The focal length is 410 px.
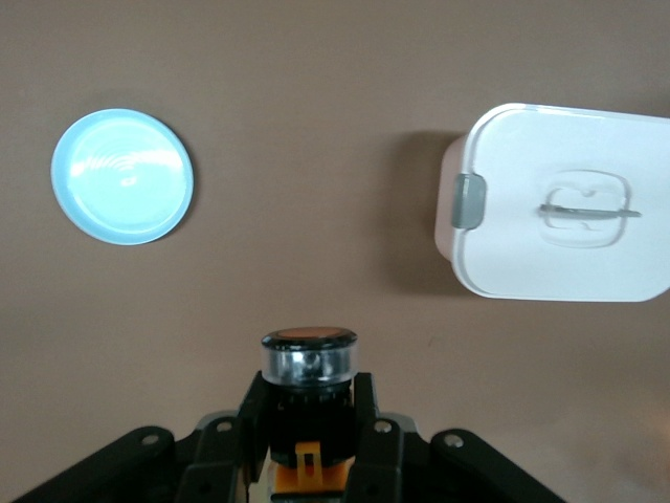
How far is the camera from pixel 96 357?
61.8 centimetres

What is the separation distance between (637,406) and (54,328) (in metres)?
1.01

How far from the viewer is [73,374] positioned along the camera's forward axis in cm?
61.8

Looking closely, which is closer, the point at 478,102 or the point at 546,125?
the point at 546,125

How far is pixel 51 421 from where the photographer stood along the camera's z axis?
627 mm

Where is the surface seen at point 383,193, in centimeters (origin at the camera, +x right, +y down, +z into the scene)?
(6.9, -9.6, 62.2)

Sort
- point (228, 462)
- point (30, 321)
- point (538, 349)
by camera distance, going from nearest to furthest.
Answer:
point (228, 462)
point (30, 321)
point (538, 349)

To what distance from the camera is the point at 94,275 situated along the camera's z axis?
23.43 inches

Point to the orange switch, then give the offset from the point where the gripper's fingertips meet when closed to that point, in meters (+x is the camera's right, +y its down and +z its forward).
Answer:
[309,362], offset (0.000, -0.026, -0.026)

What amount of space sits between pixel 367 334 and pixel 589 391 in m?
0.43

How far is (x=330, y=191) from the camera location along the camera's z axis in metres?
0.61

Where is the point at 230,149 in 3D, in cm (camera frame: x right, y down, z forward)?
(-15.5, -15.4, 58.5)

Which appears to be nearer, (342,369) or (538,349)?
(342,369)

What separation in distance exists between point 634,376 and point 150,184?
89.2 cm

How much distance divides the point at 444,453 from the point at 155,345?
611mm

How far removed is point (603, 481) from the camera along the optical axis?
0.78 meters

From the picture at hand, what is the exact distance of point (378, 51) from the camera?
0.58 m

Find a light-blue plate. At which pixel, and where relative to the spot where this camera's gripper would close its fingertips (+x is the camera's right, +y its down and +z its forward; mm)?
[123,176], offset (-295, -175, 407)

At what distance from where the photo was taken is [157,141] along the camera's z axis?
22.27 inches
